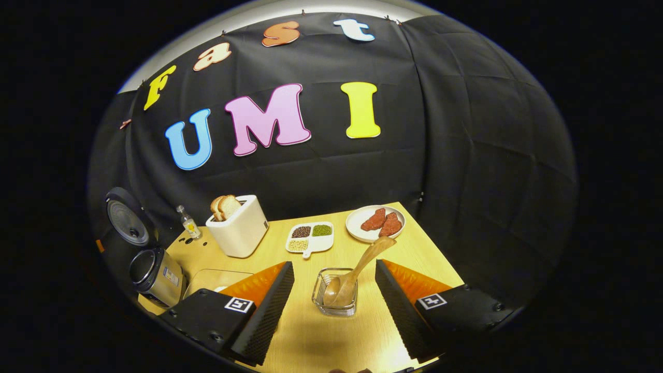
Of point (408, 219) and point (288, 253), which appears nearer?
point (288, 253)

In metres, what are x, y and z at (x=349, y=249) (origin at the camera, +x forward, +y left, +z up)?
(0.454, -0.051, -0.195)

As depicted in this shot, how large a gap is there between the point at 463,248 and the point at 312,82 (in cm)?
117.5

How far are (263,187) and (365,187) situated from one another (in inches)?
18.96

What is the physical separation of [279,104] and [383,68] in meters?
0.552

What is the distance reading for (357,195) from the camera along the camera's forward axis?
812 millimetres

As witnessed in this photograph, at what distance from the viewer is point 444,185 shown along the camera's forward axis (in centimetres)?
73.1

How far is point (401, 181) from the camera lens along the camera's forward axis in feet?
2.727

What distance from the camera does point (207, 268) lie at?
1.308 ft

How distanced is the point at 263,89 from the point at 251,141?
0.267 meters

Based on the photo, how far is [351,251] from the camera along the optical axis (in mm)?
445

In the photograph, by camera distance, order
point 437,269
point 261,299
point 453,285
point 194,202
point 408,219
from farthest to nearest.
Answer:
point 194,202 > point 408,219 > point 437,269 > point 453,285 > point 261,299

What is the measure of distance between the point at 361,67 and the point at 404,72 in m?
0.247

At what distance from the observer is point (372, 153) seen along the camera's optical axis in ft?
2.434

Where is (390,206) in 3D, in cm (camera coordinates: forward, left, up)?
(64.4, -23.7, -7.4)

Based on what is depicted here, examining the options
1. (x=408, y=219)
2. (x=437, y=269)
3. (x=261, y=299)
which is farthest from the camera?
(x=408, y=219)

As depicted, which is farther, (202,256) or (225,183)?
(225,183)

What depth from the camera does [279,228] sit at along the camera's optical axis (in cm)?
61.6

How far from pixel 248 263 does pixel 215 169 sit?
50.7 centimetres

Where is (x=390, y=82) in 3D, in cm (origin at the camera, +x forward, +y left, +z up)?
(61.7, -28.5, 60.2)

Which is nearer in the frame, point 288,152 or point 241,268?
point 241,268

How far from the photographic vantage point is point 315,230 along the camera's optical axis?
55.6 cm

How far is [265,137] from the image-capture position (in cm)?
62.7
